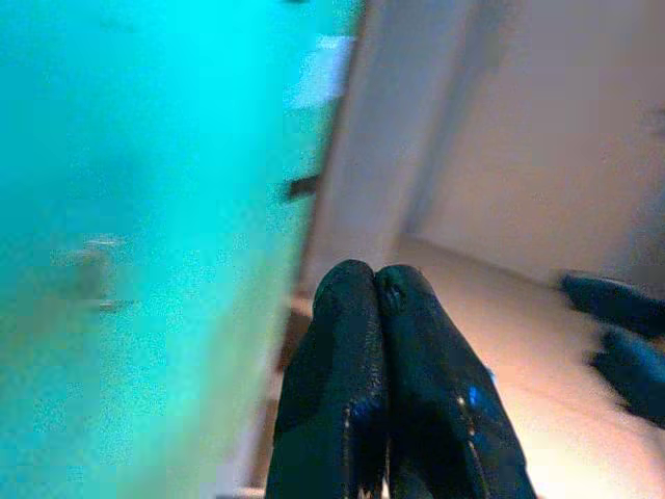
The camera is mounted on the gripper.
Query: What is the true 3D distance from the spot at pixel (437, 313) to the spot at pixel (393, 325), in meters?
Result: Around 0.008 meters, point to point.
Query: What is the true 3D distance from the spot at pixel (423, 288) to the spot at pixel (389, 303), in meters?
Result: Around 0.007 meters, point to point.
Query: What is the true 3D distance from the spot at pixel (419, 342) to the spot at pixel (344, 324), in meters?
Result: Around 0.012 meters, point to point.
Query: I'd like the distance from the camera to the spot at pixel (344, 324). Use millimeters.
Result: 70 millimeters or so.
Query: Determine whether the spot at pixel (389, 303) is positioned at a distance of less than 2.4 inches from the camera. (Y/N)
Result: N
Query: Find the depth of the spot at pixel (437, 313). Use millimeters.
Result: The spot at pixel (437, 313) sits about 72 millimeters away.
